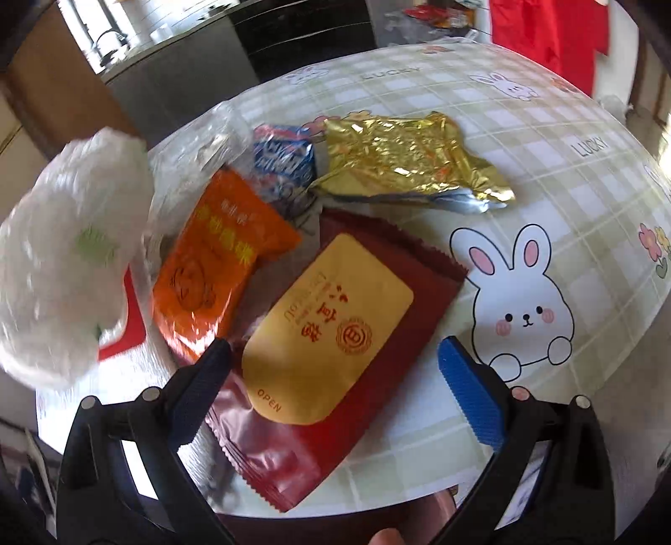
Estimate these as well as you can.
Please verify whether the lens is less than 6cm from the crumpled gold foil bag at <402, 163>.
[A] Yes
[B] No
[B] No
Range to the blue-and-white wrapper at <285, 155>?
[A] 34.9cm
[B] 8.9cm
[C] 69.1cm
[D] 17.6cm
[D] 17.6cm
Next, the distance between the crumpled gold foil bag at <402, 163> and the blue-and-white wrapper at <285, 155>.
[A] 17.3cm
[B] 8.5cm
[B] 8.5cm
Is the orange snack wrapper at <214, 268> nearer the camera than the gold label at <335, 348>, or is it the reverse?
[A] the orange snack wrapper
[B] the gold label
[B] the gold label
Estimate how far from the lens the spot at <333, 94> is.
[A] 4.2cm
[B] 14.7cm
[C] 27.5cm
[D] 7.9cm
[C] 27.5cm
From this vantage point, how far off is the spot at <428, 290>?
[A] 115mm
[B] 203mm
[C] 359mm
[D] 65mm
[A] 115mm
